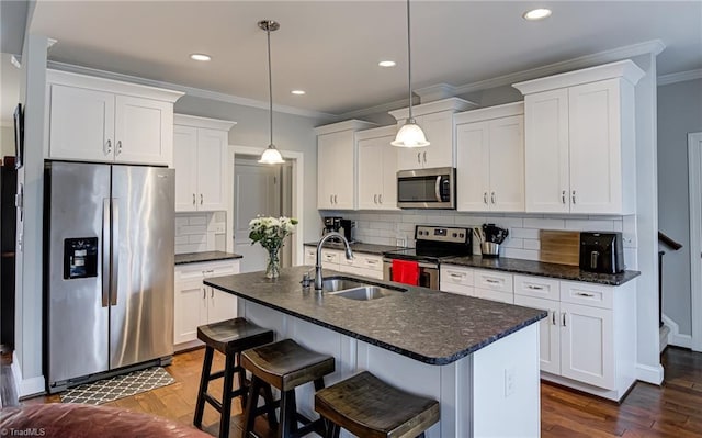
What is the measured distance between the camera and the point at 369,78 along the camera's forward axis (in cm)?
417

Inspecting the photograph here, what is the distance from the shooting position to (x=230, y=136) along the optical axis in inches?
192

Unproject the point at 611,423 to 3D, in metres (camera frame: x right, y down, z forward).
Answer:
(1.70, 1.33, 2.78)

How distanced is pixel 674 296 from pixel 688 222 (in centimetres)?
73

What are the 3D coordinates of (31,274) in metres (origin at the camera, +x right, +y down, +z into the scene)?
(-2.35, 0.41, 3.13)

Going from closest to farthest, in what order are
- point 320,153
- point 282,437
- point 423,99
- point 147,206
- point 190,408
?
point 282,437 < point 190,408 < point 147,206 < point 423,99 < point 320,153

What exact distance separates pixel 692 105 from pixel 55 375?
19.1 feet

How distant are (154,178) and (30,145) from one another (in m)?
0.86

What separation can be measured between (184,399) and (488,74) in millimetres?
3805

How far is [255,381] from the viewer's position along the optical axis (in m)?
2.26

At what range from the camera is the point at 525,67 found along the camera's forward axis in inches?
151

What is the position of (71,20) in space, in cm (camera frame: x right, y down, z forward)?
(-188, -133, 286)

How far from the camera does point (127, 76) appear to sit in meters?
4.06

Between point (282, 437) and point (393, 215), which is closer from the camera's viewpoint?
point (282, 437)

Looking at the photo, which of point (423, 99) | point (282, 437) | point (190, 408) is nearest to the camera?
point (282, 437)

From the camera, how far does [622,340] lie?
3180mm

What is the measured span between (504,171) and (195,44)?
283cm

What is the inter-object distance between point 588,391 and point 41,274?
4186 mm

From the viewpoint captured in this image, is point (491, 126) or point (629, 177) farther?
point (491, 126)

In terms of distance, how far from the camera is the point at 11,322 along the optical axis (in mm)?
4227

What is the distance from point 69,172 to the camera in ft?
10.5

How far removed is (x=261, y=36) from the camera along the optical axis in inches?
123

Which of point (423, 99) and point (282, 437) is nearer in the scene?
point (282, 437)
